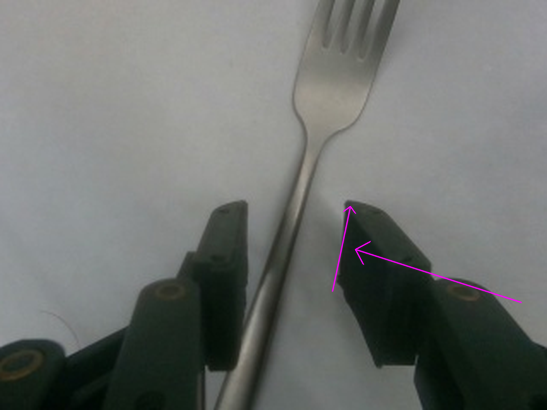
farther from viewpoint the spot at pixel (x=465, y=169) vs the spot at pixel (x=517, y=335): The spot at pixel (x=465, y=169).
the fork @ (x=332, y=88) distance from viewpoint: 11.8 cm.
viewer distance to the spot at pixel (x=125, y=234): 12.2 cm.
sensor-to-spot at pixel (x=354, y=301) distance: 8.9 cm.
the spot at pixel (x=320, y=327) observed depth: 12.1 cm.
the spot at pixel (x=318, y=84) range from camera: 11.9 cm.
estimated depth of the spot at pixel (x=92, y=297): 12.3 cm.
